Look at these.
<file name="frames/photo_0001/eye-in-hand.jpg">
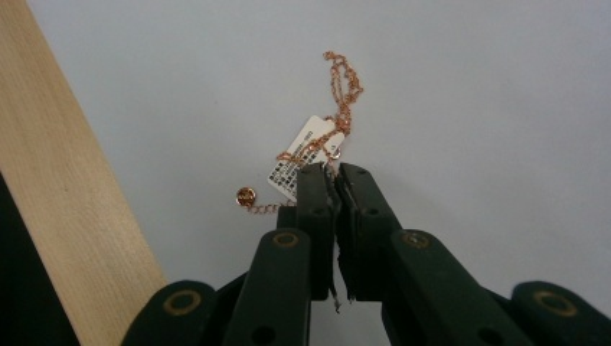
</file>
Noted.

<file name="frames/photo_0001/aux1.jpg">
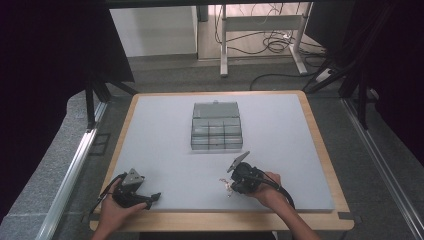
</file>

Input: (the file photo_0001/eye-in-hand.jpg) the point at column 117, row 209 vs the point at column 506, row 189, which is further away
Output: The point at column 117, row 209
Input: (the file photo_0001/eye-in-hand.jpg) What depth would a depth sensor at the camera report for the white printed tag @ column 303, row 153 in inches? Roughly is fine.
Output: 5in
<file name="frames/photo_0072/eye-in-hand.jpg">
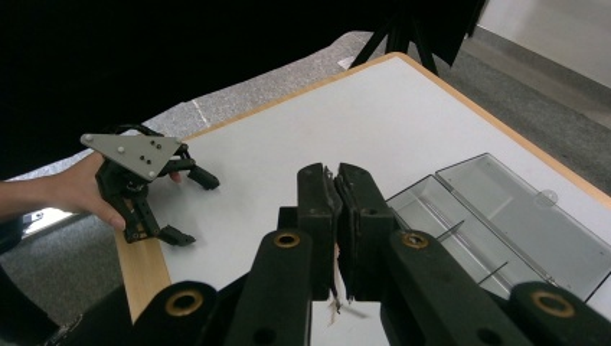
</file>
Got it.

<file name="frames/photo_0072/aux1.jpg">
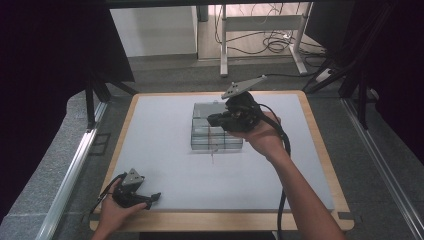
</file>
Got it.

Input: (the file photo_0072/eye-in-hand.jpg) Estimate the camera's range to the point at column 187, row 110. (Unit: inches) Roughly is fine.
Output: 61in
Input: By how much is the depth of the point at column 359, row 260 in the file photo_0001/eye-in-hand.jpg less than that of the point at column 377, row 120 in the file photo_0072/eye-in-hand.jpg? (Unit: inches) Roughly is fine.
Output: 17in
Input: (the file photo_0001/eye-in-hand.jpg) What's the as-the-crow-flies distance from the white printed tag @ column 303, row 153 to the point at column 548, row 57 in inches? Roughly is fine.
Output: 4in
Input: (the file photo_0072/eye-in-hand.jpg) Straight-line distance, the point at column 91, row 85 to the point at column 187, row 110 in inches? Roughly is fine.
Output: 21in
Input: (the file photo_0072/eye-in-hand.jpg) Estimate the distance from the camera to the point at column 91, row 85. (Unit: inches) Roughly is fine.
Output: 41in
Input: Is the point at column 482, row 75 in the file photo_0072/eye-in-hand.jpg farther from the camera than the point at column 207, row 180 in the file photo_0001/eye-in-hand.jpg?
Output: Yep
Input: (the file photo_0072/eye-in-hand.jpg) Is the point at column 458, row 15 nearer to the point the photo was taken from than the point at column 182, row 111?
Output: Yep
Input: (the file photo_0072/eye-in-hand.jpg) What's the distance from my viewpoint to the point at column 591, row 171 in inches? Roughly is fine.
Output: 48in
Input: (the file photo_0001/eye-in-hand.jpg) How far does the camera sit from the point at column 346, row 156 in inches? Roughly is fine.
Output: 5in
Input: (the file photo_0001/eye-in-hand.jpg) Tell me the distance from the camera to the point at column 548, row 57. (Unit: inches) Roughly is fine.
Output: 5in
